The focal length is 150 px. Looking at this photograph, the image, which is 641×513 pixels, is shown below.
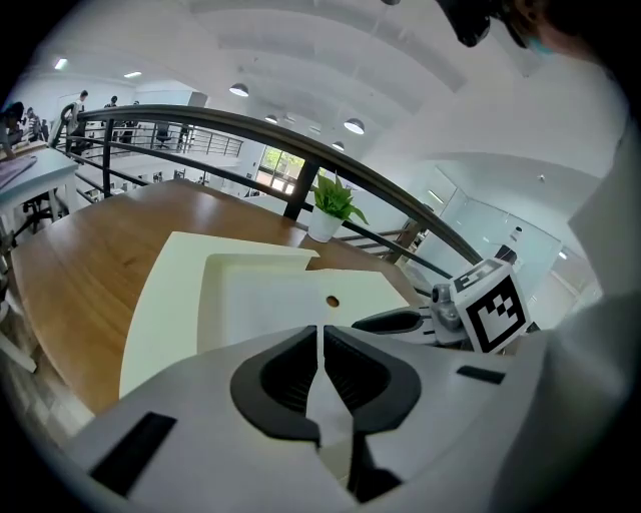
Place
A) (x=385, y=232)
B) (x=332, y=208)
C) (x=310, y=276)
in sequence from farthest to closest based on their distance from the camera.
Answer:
(x=385, y=232) → (x=332, y=208) → (x=310, y=276)

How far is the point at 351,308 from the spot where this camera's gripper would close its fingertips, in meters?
0.19

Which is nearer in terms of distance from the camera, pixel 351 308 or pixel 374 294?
pixel 351 308

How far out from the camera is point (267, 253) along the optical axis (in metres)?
0.22

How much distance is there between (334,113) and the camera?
12.736ft

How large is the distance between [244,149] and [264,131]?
608.5 cm

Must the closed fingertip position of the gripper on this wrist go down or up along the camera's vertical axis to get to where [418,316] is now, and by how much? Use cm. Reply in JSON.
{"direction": "down", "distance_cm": 2.5}

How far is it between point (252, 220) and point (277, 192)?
22.1cm

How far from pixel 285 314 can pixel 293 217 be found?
442mm

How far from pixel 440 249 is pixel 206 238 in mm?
4172

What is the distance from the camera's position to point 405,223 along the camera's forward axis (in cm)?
216.4

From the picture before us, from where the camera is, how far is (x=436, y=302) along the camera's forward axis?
15.2cm

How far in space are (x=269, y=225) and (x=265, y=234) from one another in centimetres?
5.9

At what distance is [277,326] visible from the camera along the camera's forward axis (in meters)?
0.19

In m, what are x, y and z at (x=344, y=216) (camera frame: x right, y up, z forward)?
(0.073, 0.111, 0.439)

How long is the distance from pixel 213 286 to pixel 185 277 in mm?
64

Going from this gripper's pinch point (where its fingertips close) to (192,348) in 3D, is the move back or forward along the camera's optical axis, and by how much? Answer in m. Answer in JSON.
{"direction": "back", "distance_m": 0.029}

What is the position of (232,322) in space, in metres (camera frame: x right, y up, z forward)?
(-0.109, -0.085, 0.166)

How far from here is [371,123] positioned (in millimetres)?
3616

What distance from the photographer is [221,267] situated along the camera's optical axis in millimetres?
197

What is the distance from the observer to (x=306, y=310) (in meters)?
0.24

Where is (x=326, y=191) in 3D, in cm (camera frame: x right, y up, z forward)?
(1.9, 17.9, 41.4)

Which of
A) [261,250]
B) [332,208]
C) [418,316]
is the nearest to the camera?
[418,316]

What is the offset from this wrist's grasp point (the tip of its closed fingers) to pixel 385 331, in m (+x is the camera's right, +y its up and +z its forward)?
(0.078, -0.047, 0.066)

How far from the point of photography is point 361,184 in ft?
1.75

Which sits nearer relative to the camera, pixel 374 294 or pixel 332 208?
pixel 374 294

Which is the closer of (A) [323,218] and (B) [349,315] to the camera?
(B) [349,315]
